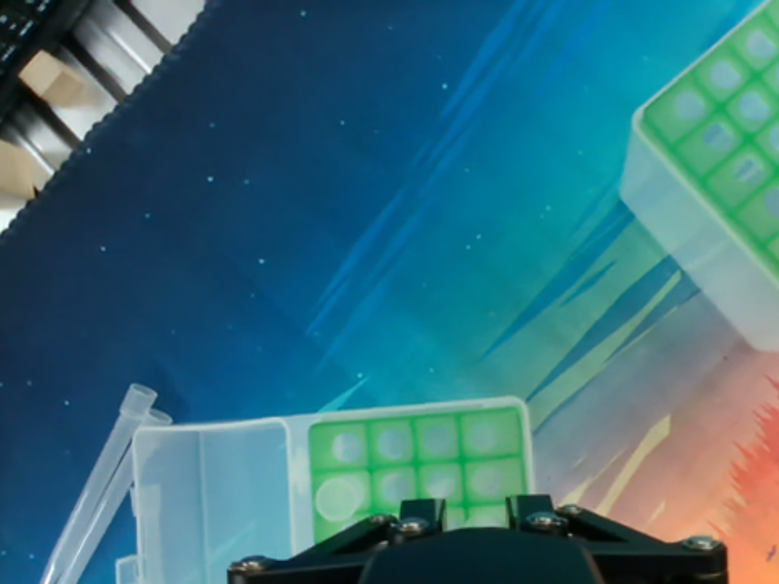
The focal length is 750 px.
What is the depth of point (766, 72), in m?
0.289
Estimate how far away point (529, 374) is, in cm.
42.2
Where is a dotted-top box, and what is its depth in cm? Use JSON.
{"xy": [439, 456], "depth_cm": 28.8}
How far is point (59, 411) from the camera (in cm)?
44.4
